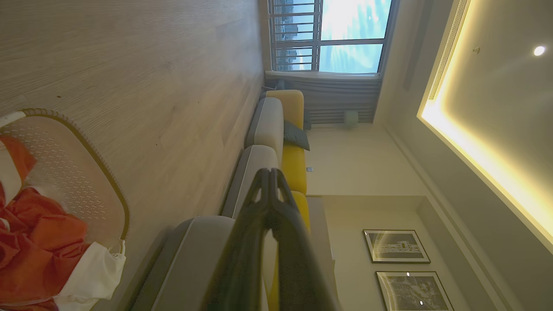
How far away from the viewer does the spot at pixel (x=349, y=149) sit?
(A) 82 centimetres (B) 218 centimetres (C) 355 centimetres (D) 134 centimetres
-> (C)
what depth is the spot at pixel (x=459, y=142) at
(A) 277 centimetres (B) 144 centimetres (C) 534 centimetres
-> (A)
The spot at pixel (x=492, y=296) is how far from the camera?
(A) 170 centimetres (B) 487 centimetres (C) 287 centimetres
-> (A)
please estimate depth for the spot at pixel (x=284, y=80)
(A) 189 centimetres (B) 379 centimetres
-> (B)
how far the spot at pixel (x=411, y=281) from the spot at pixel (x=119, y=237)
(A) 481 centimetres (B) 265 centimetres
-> (B)
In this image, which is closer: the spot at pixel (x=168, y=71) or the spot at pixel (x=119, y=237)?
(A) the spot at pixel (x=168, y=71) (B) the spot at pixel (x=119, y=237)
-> (B)
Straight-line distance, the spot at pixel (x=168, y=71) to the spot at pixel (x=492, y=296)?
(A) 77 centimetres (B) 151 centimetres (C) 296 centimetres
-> (C)
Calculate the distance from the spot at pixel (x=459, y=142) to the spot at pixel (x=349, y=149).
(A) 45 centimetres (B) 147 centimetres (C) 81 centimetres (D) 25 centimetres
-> (B)
